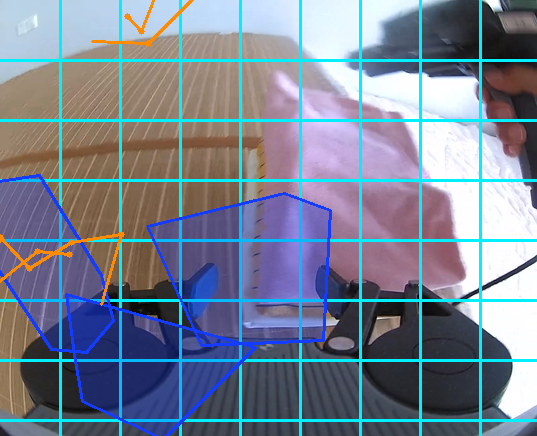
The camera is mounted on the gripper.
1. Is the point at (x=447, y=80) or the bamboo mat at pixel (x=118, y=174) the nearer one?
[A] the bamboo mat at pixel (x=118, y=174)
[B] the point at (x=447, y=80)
[A] the bamboo mat at pixel (x=118, y=174)
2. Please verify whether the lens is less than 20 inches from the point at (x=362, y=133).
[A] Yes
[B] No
[A] Yes
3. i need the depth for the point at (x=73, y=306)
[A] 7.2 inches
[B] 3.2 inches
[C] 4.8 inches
[A] 7.2 inches
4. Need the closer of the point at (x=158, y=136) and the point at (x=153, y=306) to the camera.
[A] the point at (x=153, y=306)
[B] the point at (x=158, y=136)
[A] the point at (x=153, y=306)
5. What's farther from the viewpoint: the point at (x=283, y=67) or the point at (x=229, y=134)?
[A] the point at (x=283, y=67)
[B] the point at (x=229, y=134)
[A] the point at (x=283, y=67)
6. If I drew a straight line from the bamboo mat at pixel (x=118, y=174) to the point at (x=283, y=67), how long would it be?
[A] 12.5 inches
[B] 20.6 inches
[B] 20.6 inches
